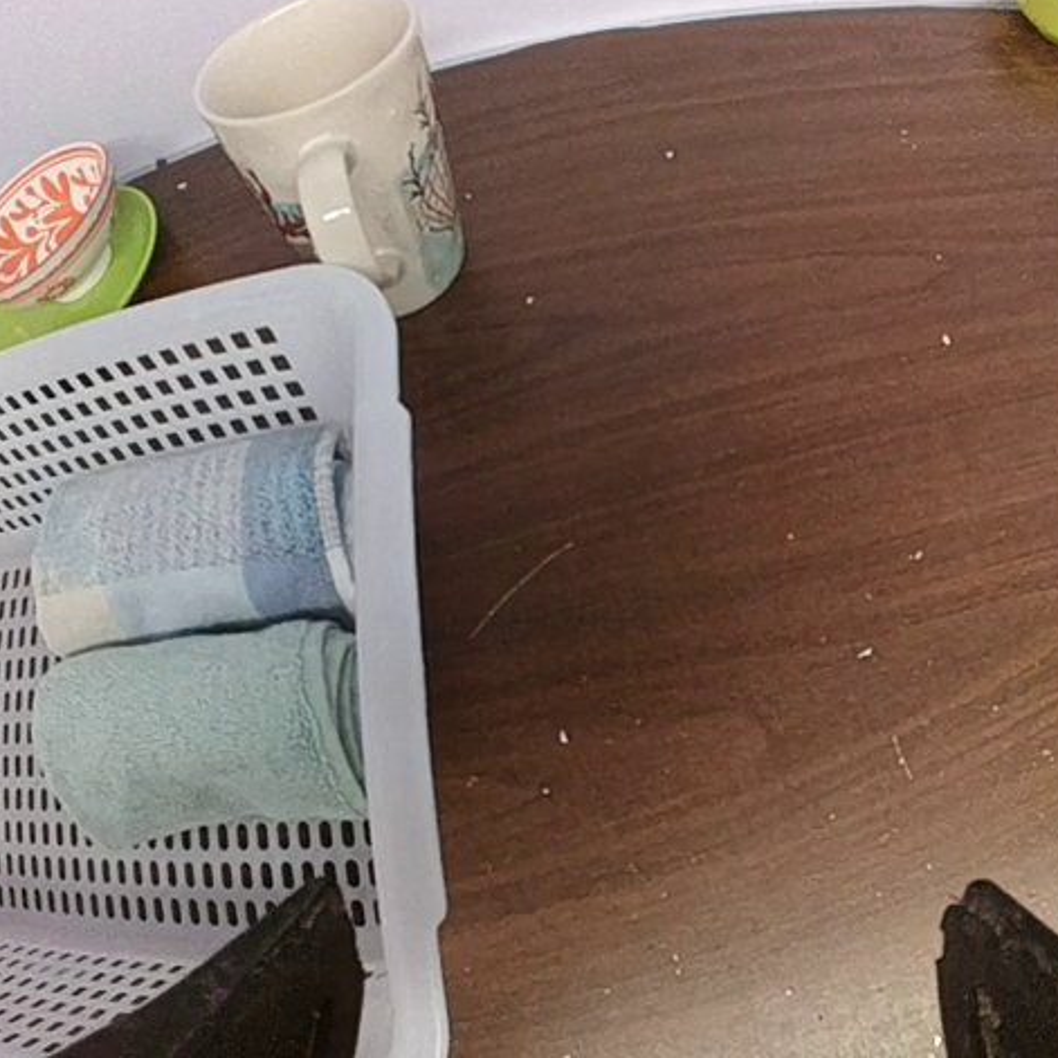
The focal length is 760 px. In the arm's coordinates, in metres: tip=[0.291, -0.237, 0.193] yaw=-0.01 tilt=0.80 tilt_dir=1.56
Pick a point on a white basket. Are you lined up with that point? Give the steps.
White basket: at (41, 935)
Going straight down, the gripper lands at: (647, 866)
Error right in the picture ≈ -0.270 m
Error up in the picture ≈ -0.067 m
Picture right, in the arm's axes = (cos(yaw), sin(yaw)) = (cos(-0.01), sin(-0.01)) = (1.000, -0.010)
Picture up, in the arm's axes = (-sin(yaw), cos(yaw)) = (0.010, 1.000)
Move = error right × picture right + error up × picture up = -0.270 × (1.000, -0.010) + (-0.067) × (0.010, 1.000) = (-0.271, -0.064) m
Goal = tip + move = (0.291, -0.237) + (-0.271, -0.064) = (0.020, -0.301) m
Length of the move = √((-0.271)² + (-0.064)²) = 0.278 m
Lined up (within 0.02 m)? 0.278 ≥ 0.02, so no
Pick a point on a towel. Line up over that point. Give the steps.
Towel: at (165, 737)
Going straight down, the gripper lands at: (647, 866)
Error right in the picture ≈ -0.159 m
Error up in the picture ≈ 0.030 m
Picture right, in the arm's axes = (cos(yaw), sin(yaw)) = (cos(-0.01), sin(-0.01)) = (1.000, -0.010)
Picture up, in the arm's axes = (-sin(yaw), cos(yaw)) = (0.010, 1.000)
Move = error right × picture right + error up × picture up = -0.159 × (1.000, -0.010) + 0.030 × (0.010, 1.000) = (-0.159, 0.032) m
Goal = tip + move = (0.291, -0.237) + (-0.159, 0.032) = (0.132, -0.205) m
Length of the move = √((-0.159)² + 0.032²) = 0.162 m
Lined up to begin with (within 0.02 m)? 0.162 ≥ 0.02, so no
